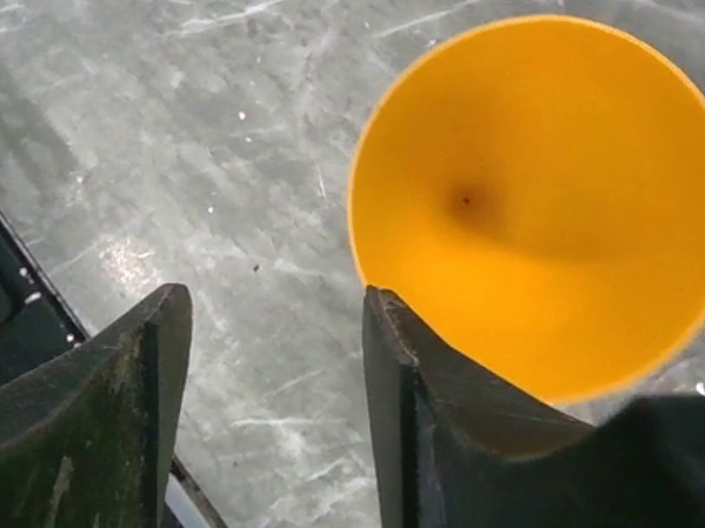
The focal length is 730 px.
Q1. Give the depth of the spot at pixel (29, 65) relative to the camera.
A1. About 31.7 cm.

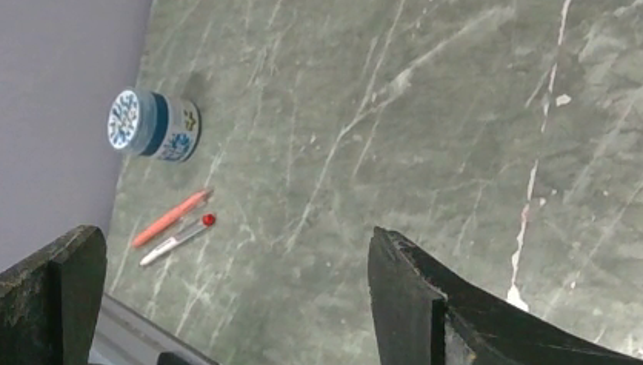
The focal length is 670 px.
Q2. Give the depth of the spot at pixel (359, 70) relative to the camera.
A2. About 51.8 cm.

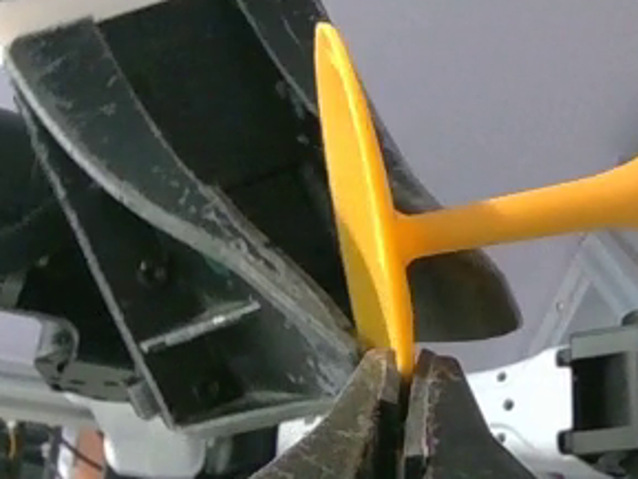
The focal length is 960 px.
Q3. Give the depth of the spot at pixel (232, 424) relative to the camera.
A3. About 22.3 cm.

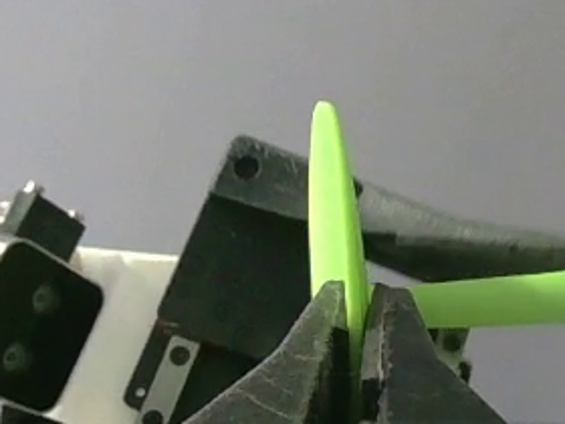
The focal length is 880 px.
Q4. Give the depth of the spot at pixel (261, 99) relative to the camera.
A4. About 65.1 cm.

